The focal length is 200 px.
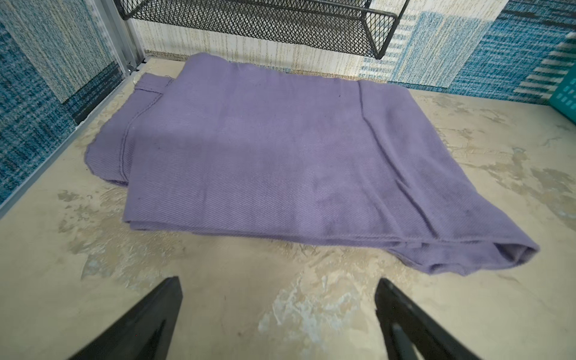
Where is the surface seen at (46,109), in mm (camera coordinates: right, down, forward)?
(-291, -76, 251)

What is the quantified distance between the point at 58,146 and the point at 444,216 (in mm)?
451

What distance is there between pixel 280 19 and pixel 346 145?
0.239m

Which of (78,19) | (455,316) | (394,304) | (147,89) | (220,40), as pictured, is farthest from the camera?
(220,40)

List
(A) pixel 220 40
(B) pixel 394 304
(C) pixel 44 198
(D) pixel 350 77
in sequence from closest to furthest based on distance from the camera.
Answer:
(B) pixel 394 304 < (C) pixel 44 198 < (A) pixel 220 40 < (D) pixel 350 77

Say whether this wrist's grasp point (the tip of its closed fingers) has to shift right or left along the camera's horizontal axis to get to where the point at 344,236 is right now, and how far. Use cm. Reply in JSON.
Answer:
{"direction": "right", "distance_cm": 5.3}

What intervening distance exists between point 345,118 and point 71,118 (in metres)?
0.378

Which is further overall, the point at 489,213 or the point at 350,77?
the point at 350,77

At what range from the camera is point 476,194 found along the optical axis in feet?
0.628

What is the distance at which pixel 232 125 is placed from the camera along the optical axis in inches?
8.52

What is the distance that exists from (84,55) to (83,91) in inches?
1.91

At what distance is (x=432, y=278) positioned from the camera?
17.5cm

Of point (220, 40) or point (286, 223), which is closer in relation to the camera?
point (286, 223)

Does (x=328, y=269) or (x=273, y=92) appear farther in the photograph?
(x=273, y=92)

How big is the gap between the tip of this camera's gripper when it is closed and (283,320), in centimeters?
7.0

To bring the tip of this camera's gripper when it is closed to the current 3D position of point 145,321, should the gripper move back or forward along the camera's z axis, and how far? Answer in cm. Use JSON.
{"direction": "back", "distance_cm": 2.3}

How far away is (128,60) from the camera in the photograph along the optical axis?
14.28 inches

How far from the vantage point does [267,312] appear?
147 mm

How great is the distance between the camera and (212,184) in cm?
17.2

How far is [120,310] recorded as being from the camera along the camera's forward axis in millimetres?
140

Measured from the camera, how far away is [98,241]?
0.544 ft

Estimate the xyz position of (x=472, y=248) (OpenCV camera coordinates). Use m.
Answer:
(0.166, 0.059, 0.172)

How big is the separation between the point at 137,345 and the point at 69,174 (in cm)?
21.9

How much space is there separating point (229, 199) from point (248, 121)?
0.314 feet

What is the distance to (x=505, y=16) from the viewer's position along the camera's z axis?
1.120 feet

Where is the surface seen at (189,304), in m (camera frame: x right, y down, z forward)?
(-0.065, 0.088, 0.146)

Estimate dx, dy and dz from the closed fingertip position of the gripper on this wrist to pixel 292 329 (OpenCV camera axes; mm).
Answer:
(11, 52, 49)
